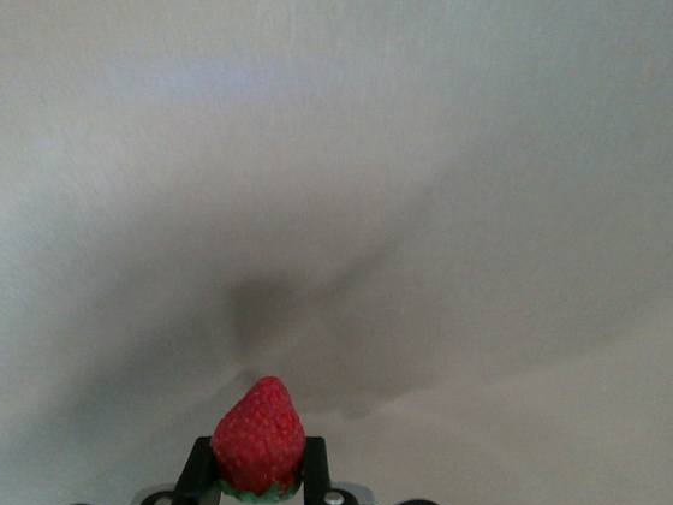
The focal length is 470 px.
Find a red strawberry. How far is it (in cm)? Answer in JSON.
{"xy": [257, 441], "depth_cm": 13.6}
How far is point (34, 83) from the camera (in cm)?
14.2
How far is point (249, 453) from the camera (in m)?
0.134
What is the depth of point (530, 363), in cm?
17.6
